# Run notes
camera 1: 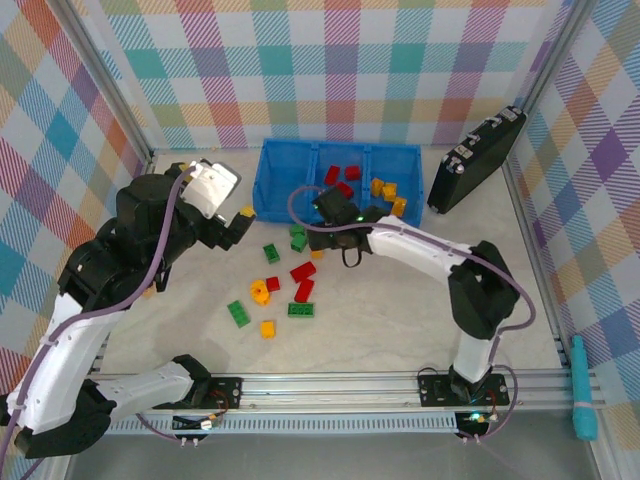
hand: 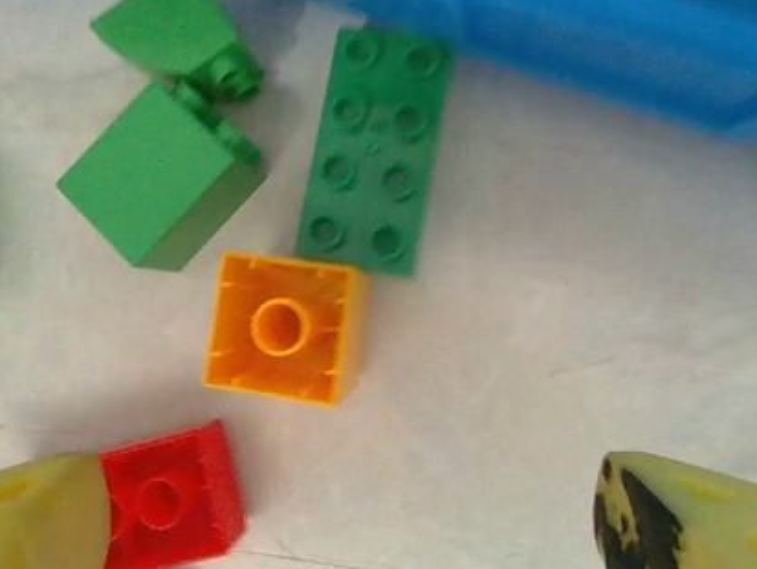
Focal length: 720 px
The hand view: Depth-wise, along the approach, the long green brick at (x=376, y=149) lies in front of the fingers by 0.111 m.
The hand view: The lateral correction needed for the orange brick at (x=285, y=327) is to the left.
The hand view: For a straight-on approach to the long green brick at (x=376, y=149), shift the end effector 0.008 m right and 0.005 m up.
